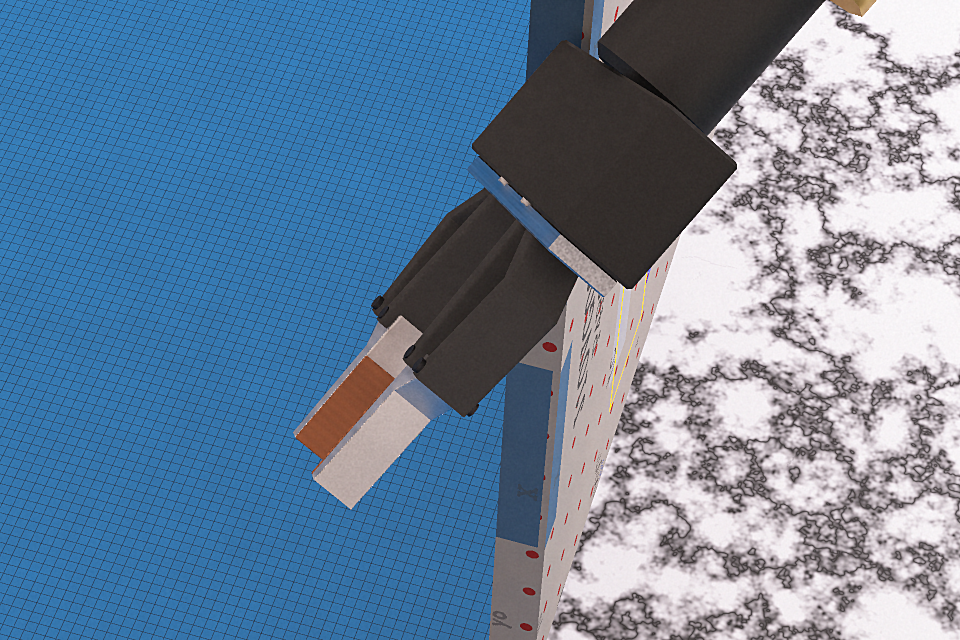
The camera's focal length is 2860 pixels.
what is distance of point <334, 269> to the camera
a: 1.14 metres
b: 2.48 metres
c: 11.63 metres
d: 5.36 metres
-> b
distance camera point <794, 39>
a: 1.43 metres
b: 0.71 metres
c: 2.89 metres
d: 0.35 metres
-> a
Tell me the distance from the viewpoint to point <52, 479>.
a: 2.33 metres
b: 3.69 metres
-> a
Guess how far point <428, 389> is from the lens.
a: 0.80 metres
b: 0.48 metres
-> a
